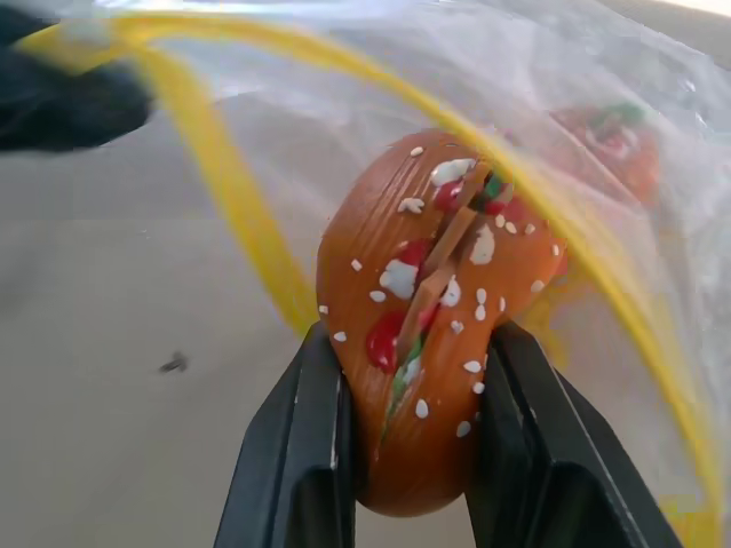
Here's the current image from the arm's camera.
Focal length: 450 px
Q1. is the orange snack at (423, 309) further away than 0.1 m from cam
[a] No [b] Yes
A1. a

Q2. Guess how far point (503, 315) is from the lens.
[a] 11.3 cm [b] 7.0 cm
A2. b

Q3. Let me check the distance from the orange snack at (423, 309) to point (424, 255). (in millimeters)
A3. 8 mm

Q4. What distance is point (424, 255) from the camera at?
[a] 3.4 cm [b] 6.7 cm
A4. b

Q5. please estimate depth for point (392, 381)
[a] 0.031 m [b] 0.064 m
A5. b

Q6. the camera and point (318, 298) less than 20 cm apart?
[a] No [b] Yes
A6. b

